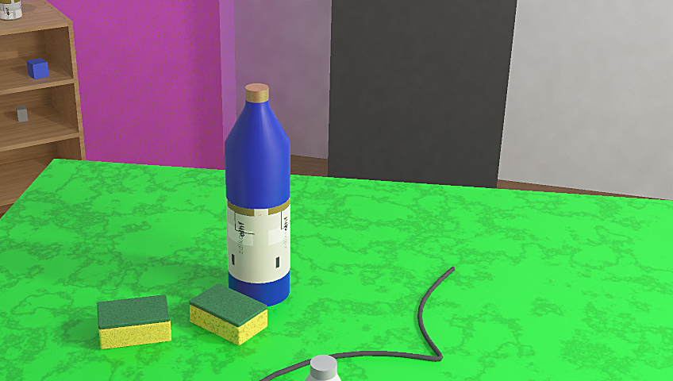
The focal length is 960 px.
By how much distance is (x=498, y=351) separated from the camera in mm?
1273

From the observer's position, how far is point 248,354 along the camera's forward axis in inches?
49.33

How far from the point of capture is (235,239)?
131.6cm

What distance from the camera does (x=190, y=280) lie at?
55.57 inches

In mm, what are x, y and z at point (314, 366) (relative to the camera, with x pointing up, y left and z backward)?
(-195, 24, -1069)

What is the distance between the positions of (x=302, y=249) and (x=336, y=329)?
222 millimetres

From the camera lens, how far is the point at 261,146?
125.0 cm

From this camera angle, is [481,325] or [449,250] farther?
[449,250]

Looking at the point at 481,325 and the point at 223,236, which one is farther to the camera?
the point at 223,236

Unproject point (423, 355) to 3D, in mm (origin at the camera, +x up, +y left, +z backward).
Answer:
(-214, -112, -1248)

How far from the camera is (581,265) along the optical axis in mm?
1480

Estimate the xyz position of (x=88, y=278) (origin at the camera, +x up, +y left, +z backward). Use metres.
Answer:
(-0.128, 0.363, -1.410)

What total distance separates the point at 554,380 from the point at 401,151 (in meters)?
1.683

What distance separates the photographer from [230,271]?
1.352m

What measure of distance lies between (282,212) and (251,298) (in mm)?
135

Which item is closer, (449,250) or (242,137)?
(242,137)

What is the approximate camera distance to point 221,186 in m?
1.692

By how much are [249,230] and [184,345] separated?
17.4 centimetres

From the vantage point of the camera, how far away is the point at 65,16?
2795 millimetres

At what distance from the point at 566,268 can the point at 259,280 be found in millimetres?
477

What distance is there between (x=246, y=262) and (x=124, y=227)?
1.042ft
